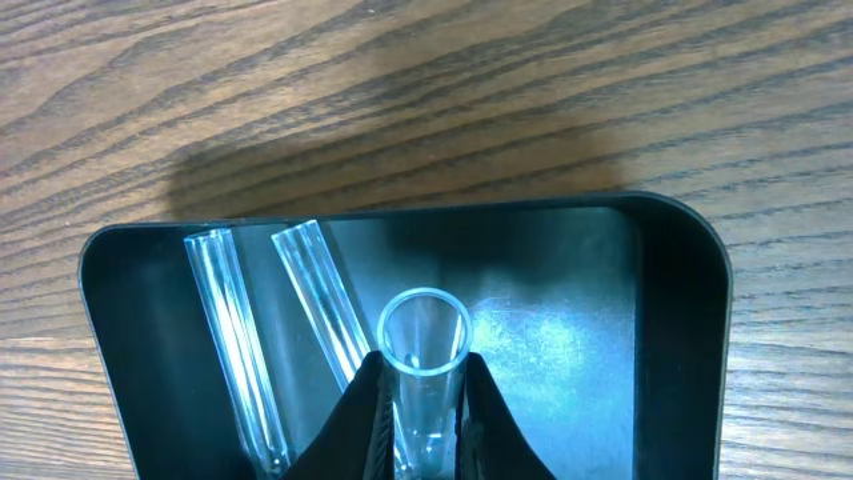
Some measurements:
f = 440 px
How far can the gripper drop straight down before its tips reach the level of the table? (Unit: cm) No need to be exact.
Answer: The drop is 6 centimeters.
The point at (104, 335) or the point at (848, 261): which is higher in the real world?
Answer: It's the point at (104, 335).
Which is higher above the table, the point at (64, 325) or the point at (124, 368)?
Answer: It's the point at (124, 368).
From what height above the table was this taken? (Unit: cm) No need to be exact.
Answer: It's 15 centimeters up.
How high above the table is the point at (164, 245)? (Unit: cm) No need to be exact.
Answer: Its height is 2 centimeters.
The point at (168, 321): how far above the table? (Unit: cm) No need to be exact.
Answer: Its height is 2 centimeters.
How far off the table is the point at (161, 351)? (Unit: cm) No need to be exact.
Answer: It's 3 centimeters up.
